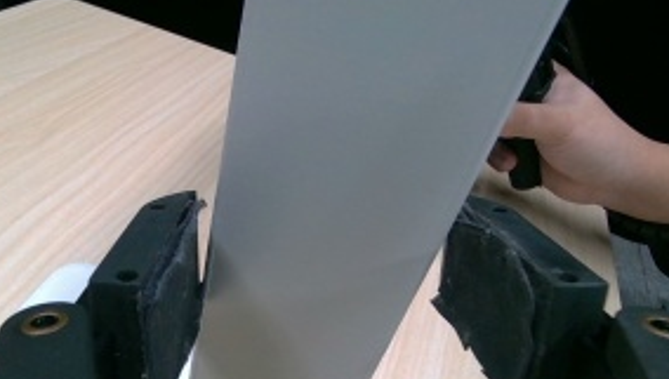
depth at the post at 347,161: 0.082 m
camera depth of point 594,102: 0.359 m
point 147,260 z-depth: 0.075 m
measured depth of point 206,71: 0.481 m
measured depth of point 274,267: 0.093 m
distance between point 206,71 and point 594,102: 0.323 m
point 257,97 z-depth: 0.078 m
